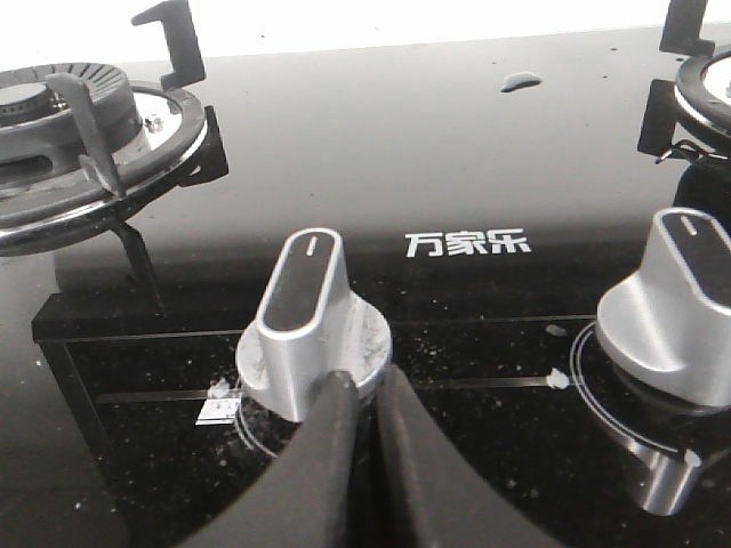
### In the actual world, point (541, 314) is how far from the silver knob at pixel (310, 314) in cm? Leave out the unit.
8.6

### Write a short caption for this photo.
A gripper reaches toward the controls of a shiny black cooktop.

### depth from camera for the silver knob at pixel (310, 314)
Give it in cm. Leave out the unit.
13.9

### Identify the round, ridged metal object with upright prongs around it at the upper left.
It is a gas stove burner.

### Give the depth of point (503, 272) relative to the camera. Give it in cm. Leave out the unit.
20.6

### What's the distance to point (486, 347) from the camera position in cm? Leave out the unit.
17.6

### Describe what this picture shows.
A glossy black gas stove is seen up close, with two silver control knobs at the front, parts of two burners near the left and right edges, white Chinese lettering on the surface, and blurry dark gripper fingers at the bottom.

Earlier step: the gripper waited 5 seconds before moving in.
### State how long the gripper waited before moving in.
5 seconds

